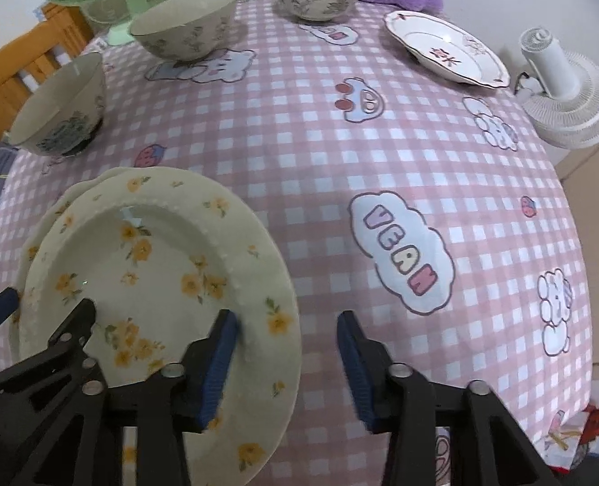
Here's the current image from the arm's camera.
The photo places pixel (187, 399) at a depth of 0.065m.
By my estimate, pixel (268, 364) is 0.107m from the camera.
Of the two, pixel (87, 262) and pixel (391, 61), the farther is pixel (391, 61).
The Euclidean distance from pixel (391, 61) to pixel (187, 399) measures 0.350m.
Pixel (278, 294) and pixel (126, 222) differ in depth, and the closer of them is pixel (278, 294).
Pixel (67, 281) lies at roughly 0.134m from the camera.
